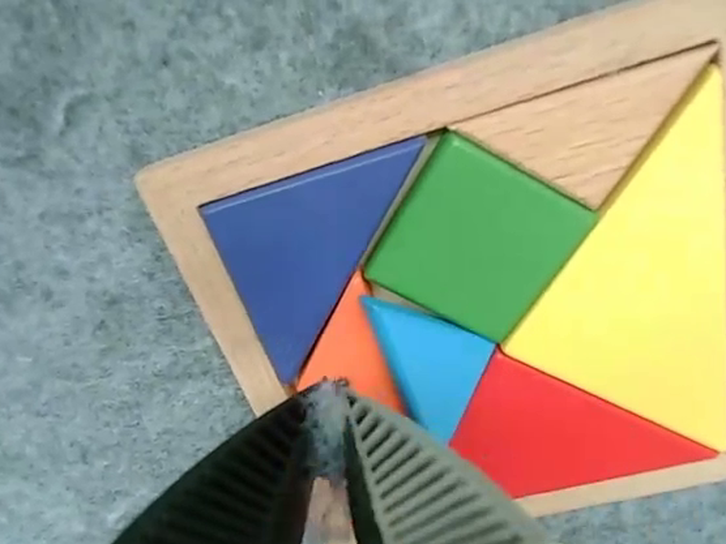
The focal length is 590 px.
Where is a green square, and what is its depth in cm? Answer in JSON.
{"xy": [481, 236], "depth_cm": 12.1}
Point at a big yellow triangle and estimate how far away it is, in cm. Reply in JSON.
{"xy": [650, 315], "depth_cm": 13.0}
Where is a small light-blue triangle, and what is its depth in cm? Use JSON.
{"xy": [428, 360], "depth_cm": 13.6}
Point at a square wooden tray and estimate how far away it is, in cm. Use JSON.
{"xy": [264, 144], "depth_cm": 11.4}
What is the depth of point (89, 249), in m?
0.136
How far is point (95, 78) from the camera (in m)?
0.118
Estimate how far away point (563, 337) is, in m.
0.133
